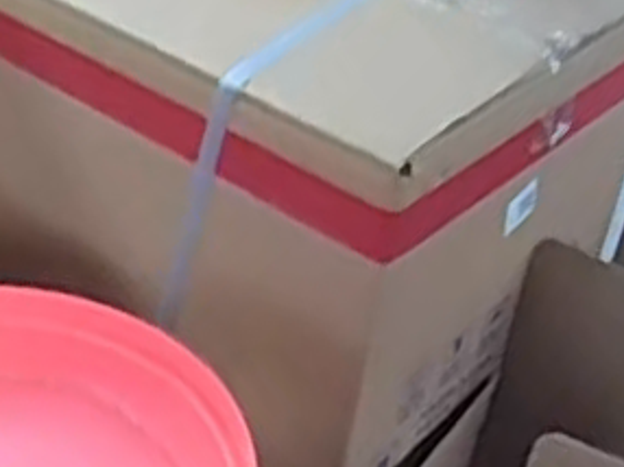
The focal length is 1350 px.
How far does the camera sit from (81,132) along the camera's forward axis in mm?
760

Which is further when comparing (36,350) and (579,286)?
(579,286)

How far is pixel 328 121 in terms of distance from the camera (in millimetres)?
648

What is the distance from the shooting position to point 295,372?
735 millimetres

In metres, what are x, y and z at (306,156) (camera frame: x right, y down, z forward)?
(-0.003, -0.038, 0.660)

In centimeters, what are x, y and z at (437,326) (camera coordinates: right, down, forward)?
(6.9, 5.1, 75.8)

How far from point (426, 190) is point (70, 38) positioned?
22.1 cm

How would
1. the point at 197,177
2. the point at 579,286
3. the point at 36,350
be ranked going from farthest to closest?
1. the point at 579,286
2. the point at 197,177
3. the point at 36,350

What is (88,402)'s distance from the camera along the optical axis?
63.8 centimetres

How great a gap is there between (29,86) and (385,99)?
0.797 ft

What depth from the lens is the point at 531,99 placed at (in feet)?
2.388

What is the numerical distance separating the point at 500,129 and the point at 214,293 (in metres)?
0.177

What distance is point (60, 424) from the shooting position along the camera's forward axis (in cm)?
63.2

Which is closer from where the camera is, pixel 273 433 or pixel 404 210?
pixel 404 210

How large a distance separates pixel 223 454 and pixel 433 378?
0.216 m

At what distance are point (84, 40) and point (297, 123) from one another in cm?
14.6

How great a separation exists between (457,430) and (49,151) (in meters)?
0.306

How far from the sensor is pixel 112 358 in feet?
2.088

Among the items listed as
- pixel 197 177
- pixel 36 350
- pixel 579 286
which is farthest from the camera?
pixel 579 286

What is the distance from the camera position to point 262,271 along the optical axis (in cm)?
71.4

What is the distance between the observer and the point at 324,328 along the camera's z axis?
70.9 cm

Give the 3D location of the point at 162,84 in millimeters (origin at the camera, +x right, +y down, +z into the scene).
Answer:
(-78, -78, 701)

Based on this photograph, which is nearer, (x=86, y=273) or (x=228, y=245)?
(x=228, y=245)
